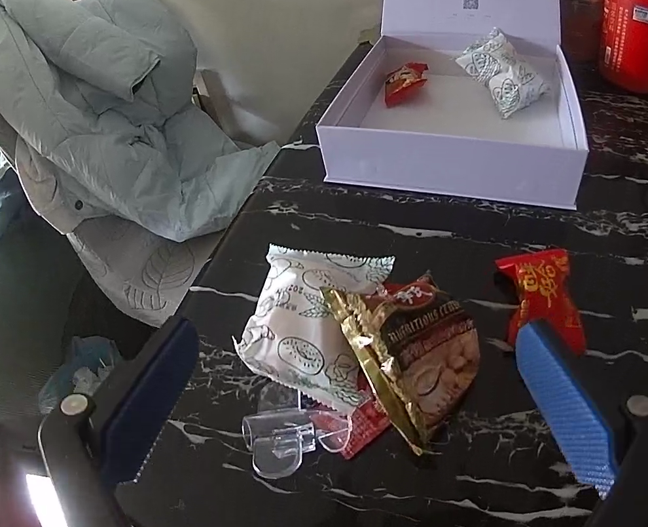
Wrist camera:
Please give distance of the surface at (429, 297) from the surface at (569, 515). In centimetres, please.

~15cm.

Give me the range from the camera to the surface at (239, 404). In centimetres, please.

~25cm.

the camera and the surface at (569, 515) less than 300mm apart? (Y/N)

Y.

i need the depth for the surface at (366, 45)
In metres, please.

~0.56m.

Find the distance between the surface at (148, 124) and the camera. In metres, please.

~0.75m.

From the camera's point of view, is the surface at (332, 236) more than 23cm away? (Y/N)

Y.

